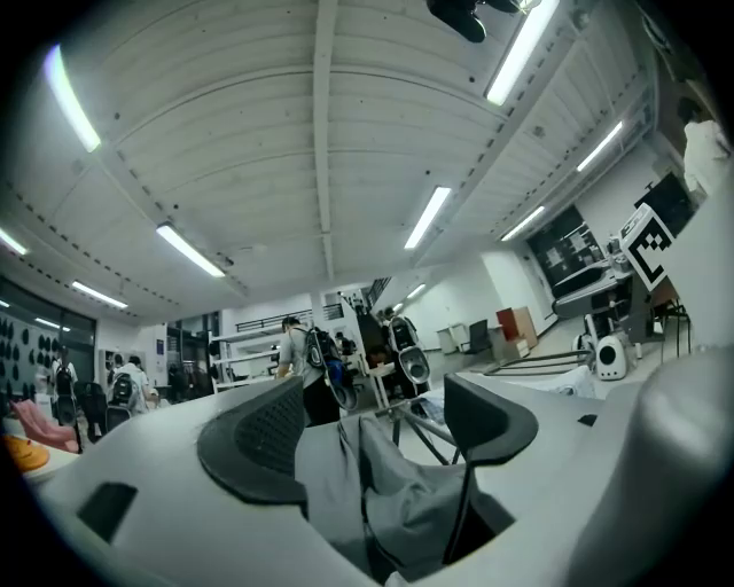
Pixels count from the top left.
Query: Camera distance of point column 237, row 200, in m? Format: JSON
Result: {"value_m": 1.47}
Query: In terms of distance from the camera, by what margin does point column 531, row 302 exceed point column 320, row 368, in m? Format: JSON
Result: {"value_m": 1.84}
Query: If I'm looking through this camera, how far away is point column 328, row 251, in m? Format: JSON
Result: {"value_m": 2.72}
Query: Looking from the camera, how much further away is point column 270, row 370 than point column 350, row 166, in m? Format: JSON
Result: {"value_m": 1.09}
Query: what is distance between point column 531, row 302 and point column 328, row 251
(in m) Format: JSON
Result: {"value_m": 4.78}
Query: How far off is point column 270, row 370 from point column 237, row 200, in m? Format: JSON
Result: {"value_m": 2.71}
Query: What is the Euclidean distance between point column 320, row 368 and point column 350, row 166, in m? Format: JSON
Result: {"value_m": 2.08}
Query: How much distance separates the camera from point column 439, row 377, in m? Format: JSON
Result: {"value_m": 3.66}
